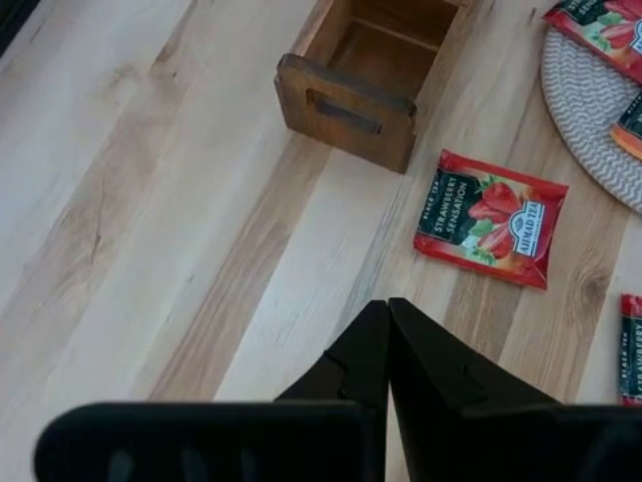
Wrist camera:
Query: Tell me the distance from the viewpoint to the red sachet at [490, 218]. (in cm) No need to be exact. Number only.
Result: 24
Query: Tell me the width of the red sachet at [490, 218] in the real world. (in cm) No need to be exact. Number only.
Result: 7
